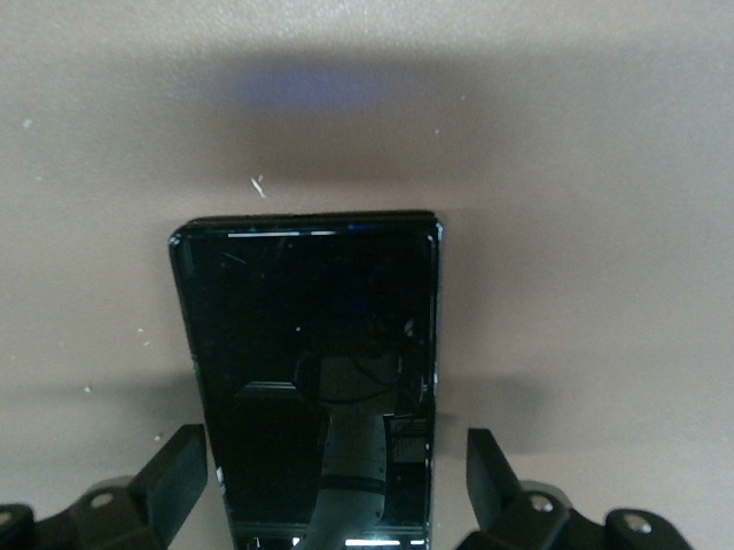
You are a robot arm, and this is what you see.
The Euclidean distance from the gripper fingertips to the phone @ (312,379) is 4.5 cm.
